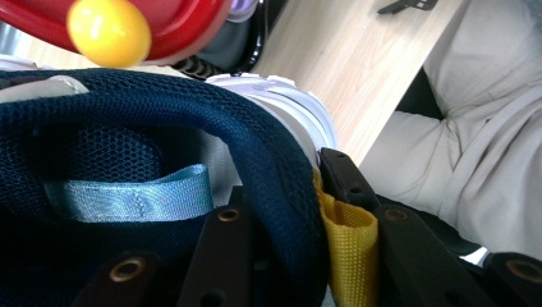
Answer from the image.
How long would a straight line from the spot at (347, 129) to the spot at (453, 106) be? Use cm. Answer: 28.8
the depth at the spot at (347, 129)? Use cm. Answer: 46.9
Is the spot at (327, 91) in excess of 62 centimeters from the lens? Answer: no
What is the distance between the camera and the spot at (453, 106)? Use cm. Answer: 58.3
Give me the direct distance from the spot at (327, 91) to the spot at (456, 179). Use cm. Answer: 30.1
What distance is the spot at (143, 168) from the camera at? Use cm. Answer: 8.9
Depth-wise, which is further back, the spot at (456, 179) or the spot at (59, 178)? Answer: spot at (456, 179)
